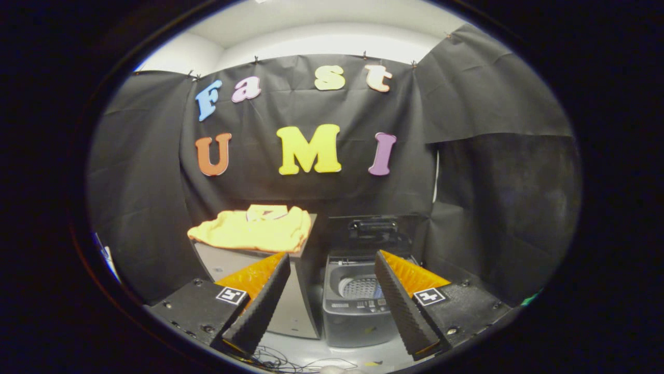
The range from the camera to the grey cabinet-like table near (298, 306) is 42 centimetres.
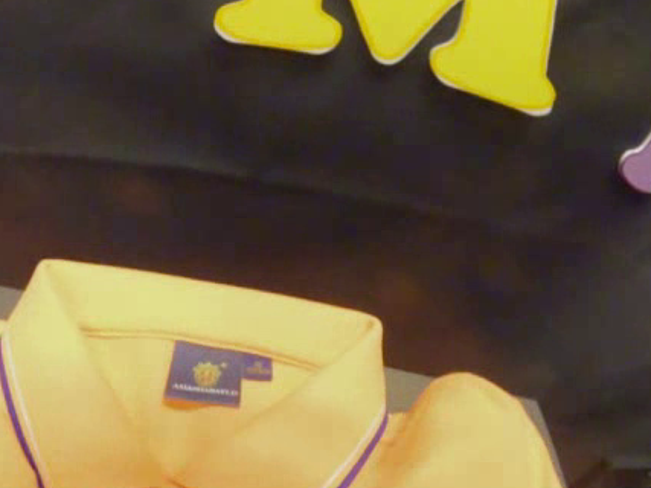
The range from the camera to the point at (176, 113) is 52 centimetres.
